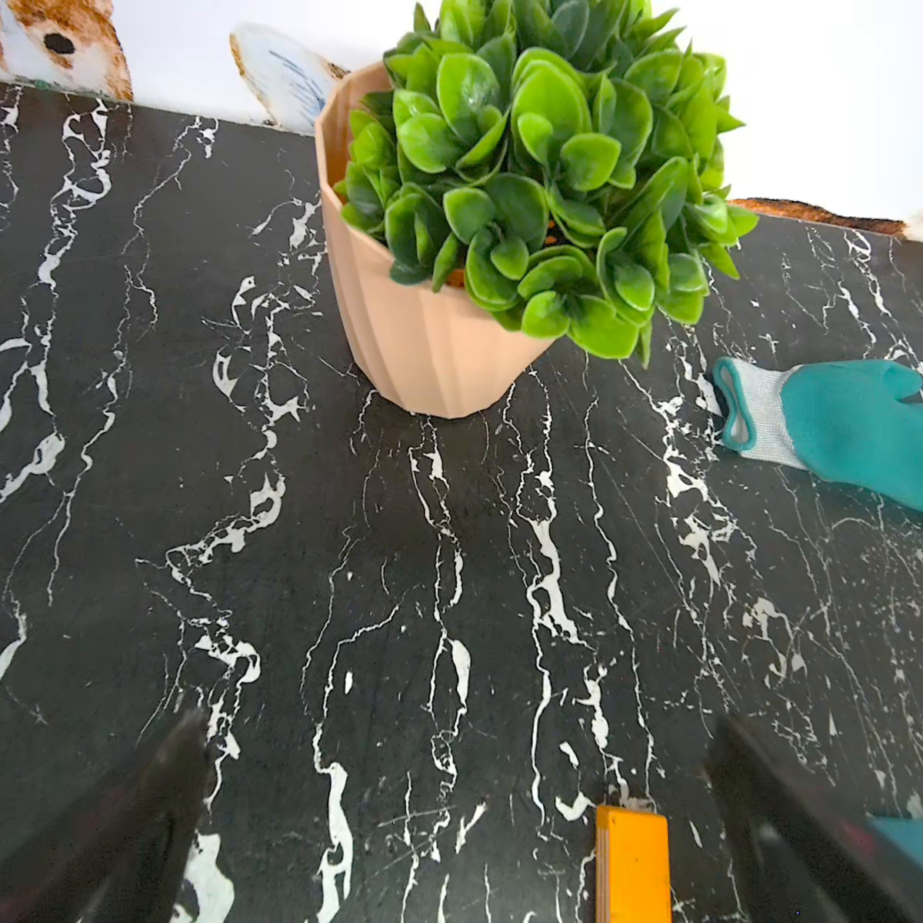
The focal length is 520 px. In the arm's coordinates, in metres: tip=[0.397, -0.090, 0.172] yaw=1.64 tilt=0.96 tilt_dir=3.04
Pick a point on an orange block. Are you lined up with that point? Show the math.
Orange block: pixel (630, 865)
Spot straight below the gripper: (385, 735)
Error right in the picture ~ 0.107 m
Error up in the picture ~ -0.049 m
Picture right, in the arm's axes = (cos(yaw), sin(yaw)) = (cos(1.64), sin(1.64)) = (-0.069, 0.998)
Picture up, in the arm's axes = (-sin(yaw), cos(yaw)) = (-0.998, -0.069)
Move = error right * picture right + error up * picture up = 0.107 * (-0.069, 0.998) + (-0.049) * (-0.998, -0.069) = (0.042, 0.110) m
New position = tip + move = (0.397, -0.090) + (0.042, 0.110) = (0.439, 0.020) m
Distance to move = sqrt(0.042**2 + 0.110**2) = 0.118 m
Lined up (within 0.02 m)? 0.118 >= 0.02, so no
